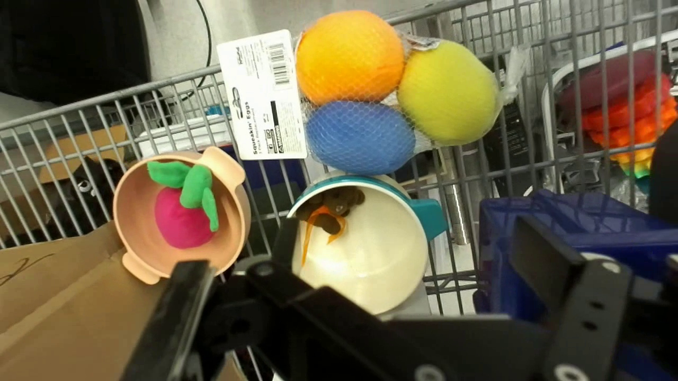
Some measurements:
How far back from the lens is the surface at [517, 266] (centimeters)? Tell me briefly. The range from the camera to the surface at [517, 266] is 15.6 cm.
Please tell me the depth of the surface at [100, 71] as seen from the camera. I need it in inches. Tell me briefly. Looking through the camera, the surface at [100, 71] is about 33.6 in away.
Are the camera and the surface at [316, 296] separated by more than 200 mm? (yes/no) no
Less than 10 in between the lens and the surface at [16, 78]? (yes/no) no
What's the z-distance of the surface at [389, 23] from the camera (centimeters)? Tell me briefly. The surface at [389, 23] sits 31.6 cm from the camera.
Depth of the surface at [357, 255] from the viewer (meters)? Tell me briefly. The surface at [357, 255] has a depth from the camera of 0.378 m.
